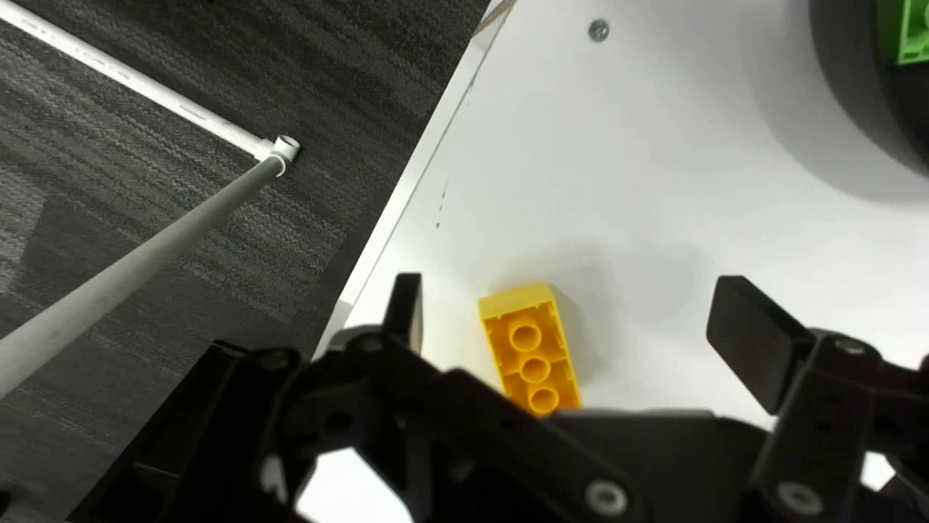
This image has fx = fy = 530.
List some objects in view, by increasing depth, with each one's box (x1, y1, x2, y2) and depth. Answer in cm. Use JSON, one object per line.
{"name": "black bowl", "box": [809, 0, 929, 175], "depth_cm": 15.0}
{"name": "yellow toy brick", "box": [478, 283, 581, 416], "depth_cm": 22.4}

